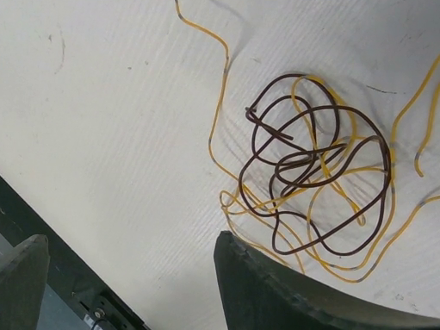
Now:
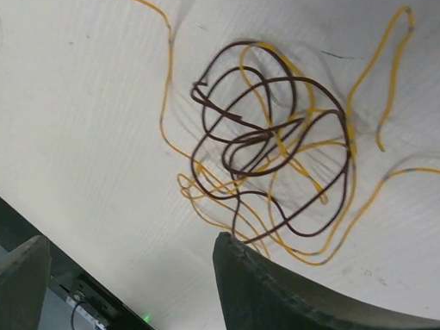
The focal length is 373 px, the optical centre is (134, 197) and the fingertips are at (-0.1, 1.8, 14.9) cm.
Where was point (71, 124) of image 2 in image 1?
[118, 142]
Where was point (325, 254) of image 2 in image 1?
[358, 275]
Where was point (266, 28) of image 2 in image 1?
[316, 63]
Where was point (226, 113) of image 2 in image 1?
[278, 133]
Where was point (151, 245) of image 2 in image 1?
[181, 263]
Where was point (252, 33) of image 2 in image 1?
[303, 67]
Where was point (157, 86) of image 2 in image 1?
[208, 110]
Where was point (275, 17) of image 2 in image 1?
[325, 54]
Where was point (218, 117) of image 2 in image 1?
[268, 138]
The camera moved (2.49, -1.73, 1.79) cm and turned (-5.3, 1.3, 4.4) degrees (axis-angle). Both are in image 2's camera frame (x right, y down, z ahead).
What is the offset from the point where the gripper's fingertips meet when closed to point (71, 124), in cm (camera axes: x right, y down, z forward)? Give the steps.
In image 1: (118, 142)
Lens distortion: small
Without the rotation = (118, 142) rotated by (5.3, -1.3, -4.4) degrees = (104, 108)
Disparity in x = 104 - 71 = 33 px
Pixels from centre = 104 - 134 = -30 px
Depth = (focal length × move right - pixels from centre × move ahead) / disparity = (373 × 2.49 - (-30) × 1.79) / 33 = (928.77 - (-53.7)) / 33 = 982.47 / 33 = 29.8 cm
Right of the camera = (x - centre x) × depth / focal length = (71 - 134) × 29.8 / 373 = -5.0 cm
Down from the camera = (y - centre y) × depth / focal length = (124 - 197) × 29.8 / 373 = -5.8 cm
From the fingertips = (right, down, depth) - fingertips = (-5.0, -5.8, 29.8) - (-0.1, 1.8, 14.9) = (-4.9, -7.6, 14.9) cm
Would the fingertips close on that exact spot? no
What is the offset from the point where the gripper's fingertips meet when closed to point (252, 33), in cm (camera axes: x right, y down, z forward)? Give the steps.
In image 1: (303, 67)
Lens distortion: small
Without the rotation = (303, 67) rotated by (5.3, -1.3, -4.4) degrees = (287, 16)
Disparity in x = 287 - 252 = 35 px
Pixels from centre = 287 - 134 = 153 px
Depth = (focal length × move right - pixels from centre × move ahead) / disparity = (373 × 2.49 - 153 × 1.79) / 35 = (928.77 - 273.87) / 35 = 654.9 / 35 = 18.7 cm
Right of the camera = (x - centre x) × depth / focal length = (252 - 134) × 18.7 / 373 = 5.9 cm
Down from the camera = (y - centre y) × depth / focal length = (33 - 197) × 18.7 / 373 = -8.2 cm
From the fingertips = (right, down, depth) - fingertips = (5.9, -8.2, 18.7) - (-0.1, 1.8, 14.9) = (6.0, -10.0, 3.8) cm
Would the fingertips close on that exact spot? no
